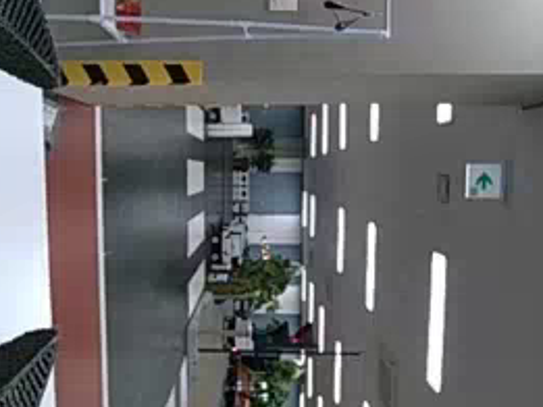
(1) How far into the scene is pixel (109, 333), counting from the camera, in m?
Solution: 3.18 m
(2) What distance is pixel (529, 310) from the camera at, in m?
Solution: 2.79 m
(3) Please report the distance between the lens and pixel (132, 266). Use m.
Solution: 3.81 m
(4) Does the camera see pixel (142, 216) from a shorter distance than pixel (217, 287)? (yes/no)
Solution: Yes
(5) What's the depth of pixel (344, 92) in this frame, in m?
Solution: 2.39 m
